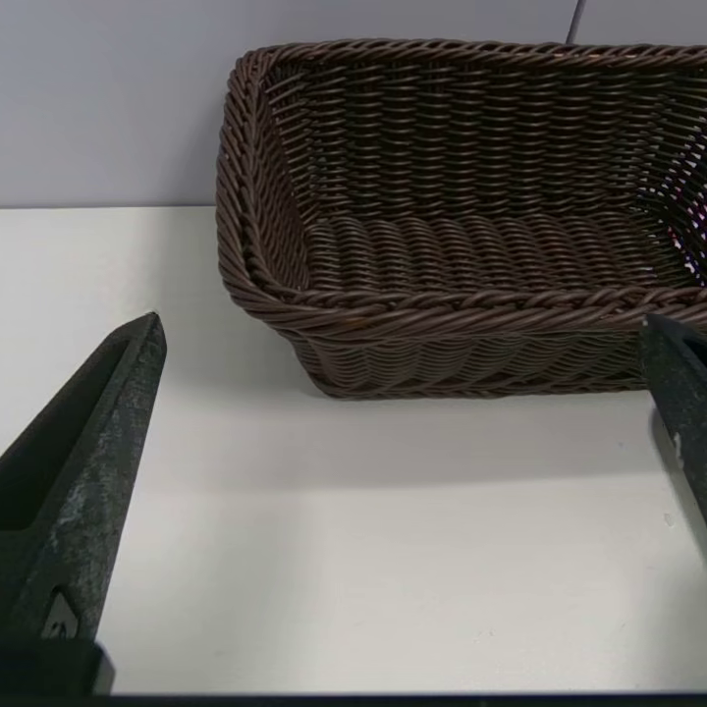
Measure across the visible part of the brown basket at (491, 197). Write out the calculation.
True span ≈ 18.7 cm
Edges: (583, 47), (589, 391)
Apparent span = sqrt((589 - 583)^2 + (391 - 47)^2) = 344 px
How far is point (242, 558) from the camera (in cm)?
26.8
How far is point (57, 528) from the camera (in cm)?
7.2
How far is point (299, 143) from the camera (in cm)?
35.6
